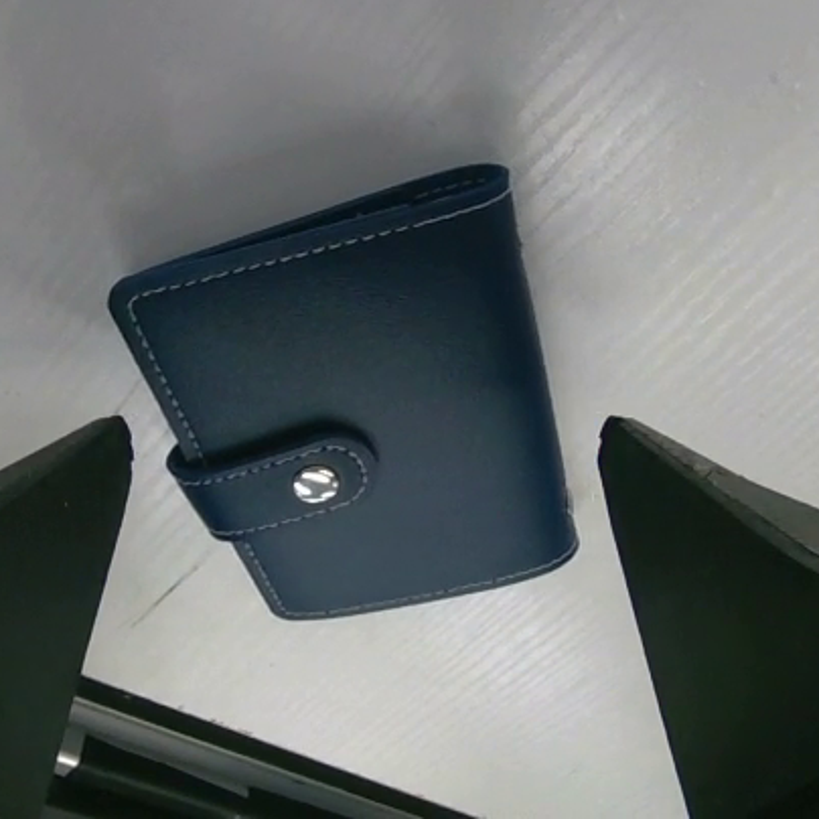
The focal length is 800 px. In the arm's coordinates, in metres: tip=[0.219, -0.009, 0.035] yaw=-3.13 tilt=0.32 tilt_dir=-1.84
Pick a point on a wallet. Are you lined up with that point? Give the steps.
Wallet: pixel (341, 357)
Spot straight below the gripper: (351, 380)
Offset right in the image ≈ -0.003 m
Offset up in the image ≈ 0.006 m
Image right, in the arm's axes = (cos(yaw), sin(yaw)) = (cos(-3.13), sin(-3.13)) = (-1.000, -0.012)
Image up, in the arm's axes = (-sin(yaw), cos(yaw)) = (0.012, -1.000)
Move = offset right × image right + offset up × image up = -0.003 × (-1.000, -0.012) + 0.006 × (0.012, -1.000) = (0.003, -0.006) m
New position = tip + move = (0.219, -0.009) + (0.003, -0.006) = (0.222, -0.015) m
Length of the move = √(0.003² + (-0.006)²) = 0.007 m
Lined up (within 0.02 m)? 0.007 < 0.02, so yes
